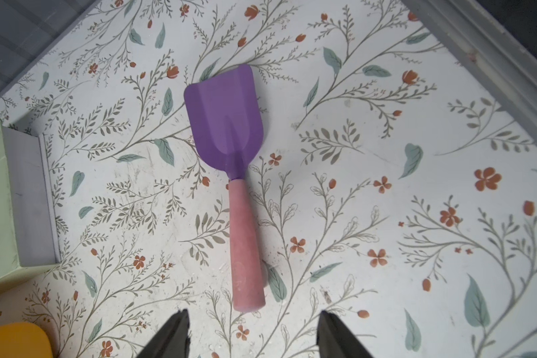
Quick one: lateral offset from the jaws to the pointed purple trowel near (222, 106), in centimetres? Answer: From here, 3.5 centimetres left.
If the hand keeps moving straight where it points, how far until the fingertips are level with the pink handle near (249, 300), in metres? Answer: 0.056 metres from the fingertips.
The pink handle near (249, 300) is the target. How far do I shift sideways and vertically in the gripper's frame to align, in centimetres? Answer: Go 0.6 centimetres left and 5.2 centimetres down.
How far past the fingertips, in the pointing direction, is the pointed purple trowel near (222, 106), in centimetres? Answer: 16.9 centimetres from the fingertips.
